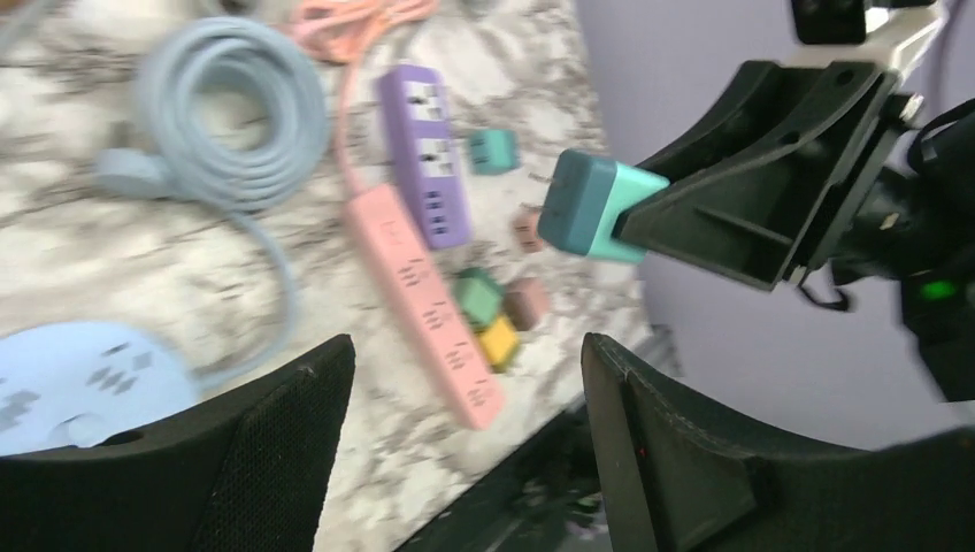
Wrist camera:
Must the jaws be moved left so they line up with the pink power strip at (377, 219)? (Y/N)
Y
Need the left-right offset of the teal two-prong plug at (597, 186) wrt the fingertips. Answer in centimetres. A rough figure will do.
right by 5 centimeters
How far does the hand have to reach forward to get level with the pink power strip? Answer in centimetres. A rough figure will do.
20 centimeters
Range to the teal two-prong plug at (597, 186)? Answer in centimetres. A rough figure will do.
20 centimeters
